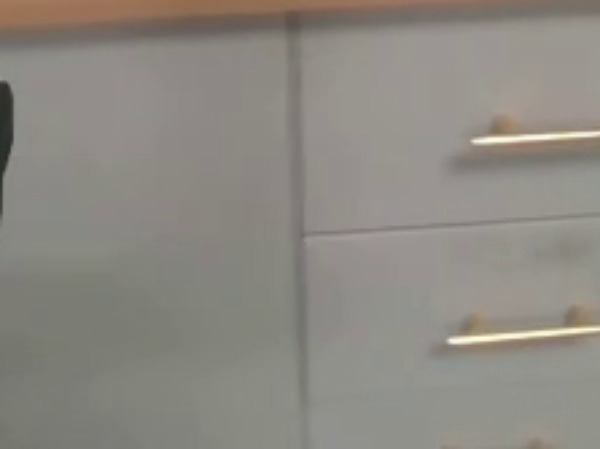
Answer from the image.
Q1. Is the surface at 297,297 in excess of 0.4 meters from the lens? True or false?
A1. True.

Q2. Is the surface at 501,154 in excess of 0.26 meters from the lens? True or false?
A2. True.

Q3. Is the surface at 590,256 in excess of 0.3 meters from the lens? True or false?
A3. True.

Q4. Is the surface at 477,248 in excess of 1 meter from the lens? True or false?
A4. False.

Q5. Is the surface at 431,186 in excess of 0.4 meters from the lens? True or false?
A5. True.

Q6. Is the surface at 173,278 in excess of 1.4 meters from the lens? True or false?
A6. False.

